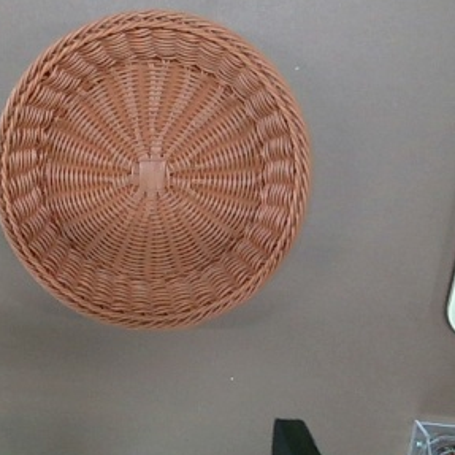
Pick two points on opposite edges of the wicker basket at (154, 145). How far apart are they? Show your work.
Physical size ≈ 28.9 cm
Edge pixels: (151, 11), (151, 327)
Apparent size = 327 - 11 = 316 px
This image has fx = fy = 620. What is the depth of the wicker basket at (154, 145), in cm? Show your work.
Depth = focal length * physical size / apparent size = 620 * 28.9 / 316 = 56.7 cm
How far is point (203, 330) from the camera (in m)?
0.654
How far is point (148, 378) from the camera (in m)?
0.671
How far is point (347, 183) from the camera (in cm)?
61.0
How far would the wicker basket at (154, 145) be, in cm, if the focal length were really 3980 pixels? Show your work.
Depth = focal length * physical size / apparent size = 3980 * 28.9 / 316 = 364.0 cm
